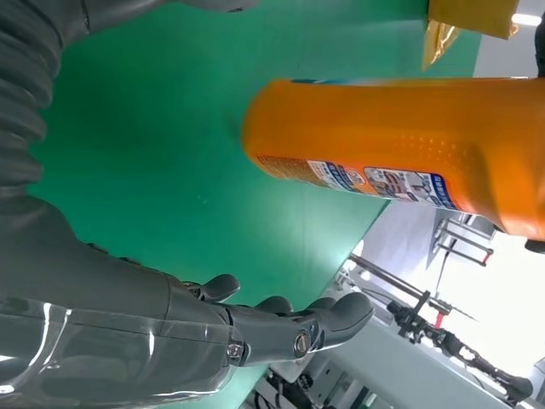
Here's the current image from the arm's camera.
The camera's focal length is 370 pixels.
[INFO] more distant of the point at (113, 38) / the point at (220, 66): point at (220, 66)
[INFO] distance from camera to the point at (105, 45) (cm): 26
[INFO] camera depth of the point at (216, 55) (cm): 33
